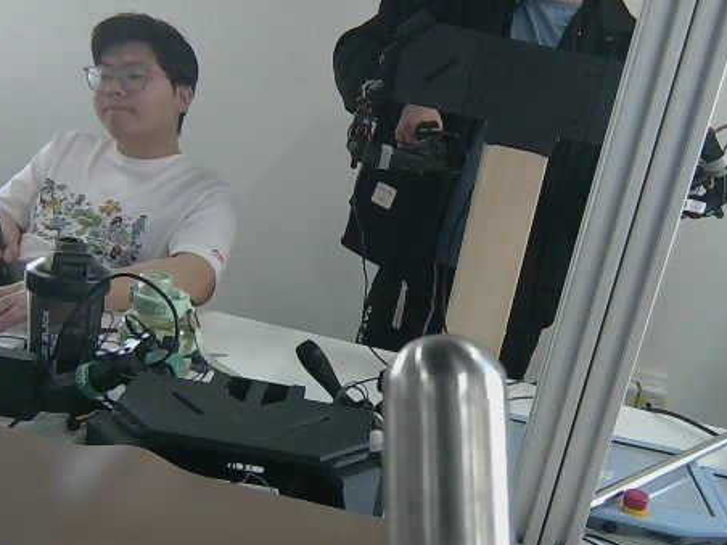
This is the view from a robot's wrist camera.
- the depth at the surface at (65, 172)?
- About 1.648 metres.
- Give the depth of the surface at (417, 320) relative to the camera.
- About 1.484 metres.
- From the camera's point of view, which is nearer: the surface at (695, 452) or the surface at (98, 214)?
- The surface at (695, 452).
- Checking: how far is the surface at (172, 380) from my camera right now?
- About 0.779 metres.
